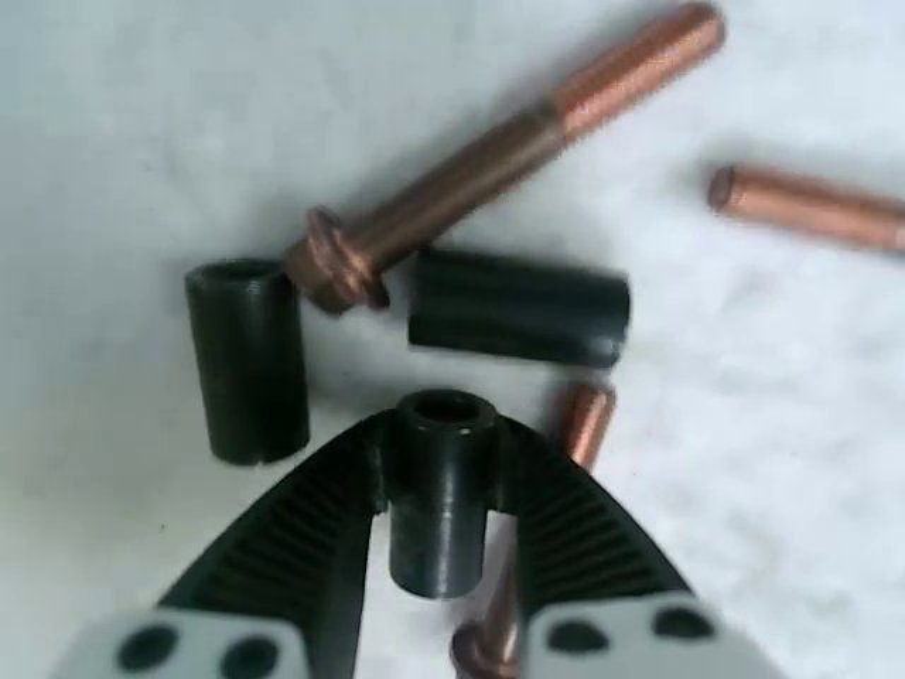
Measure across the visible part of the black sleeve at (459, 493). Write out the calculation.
Physical span ≈ 2.2 cm
Edge pixels: (384, 495), (503, 493)
Span in pixels = √((503 - 384)² + (495 - 493)²) = 119 px
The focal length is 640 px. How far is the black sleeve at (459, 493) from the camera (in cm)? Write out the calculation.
Distance from the camera = focal length · physical span / span in pixels = 640 · 2.2 / 119 = 11.8 cm
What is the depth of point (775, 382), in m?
0.126
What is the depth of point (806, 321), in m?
0.121
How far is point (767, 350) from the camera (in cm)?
12.4
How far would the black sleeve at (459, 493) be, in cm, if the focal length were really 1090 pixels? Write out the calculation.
Distance from the camera = focal length · physical span / span in pixels = 1090 · 2.2 / 119 = 20.2 cm
